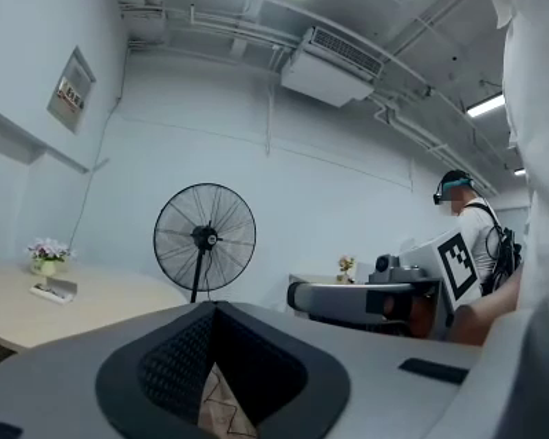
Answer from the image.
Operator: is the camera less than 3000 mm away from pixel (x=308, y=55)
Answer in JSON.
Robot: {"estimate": true}
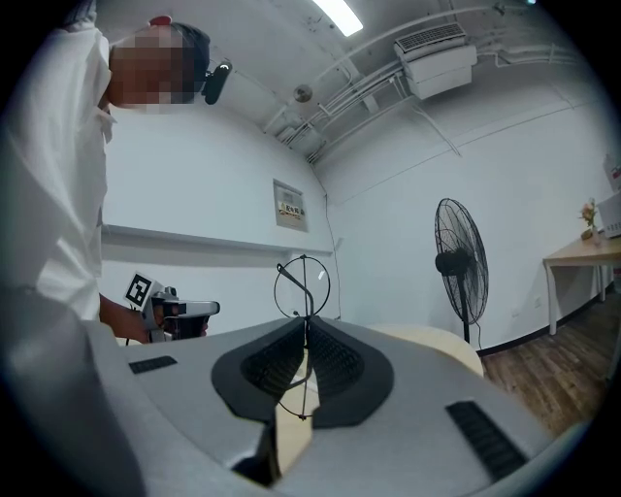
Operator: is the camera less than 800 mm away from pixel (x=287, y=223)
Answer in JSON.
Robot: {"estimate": false}
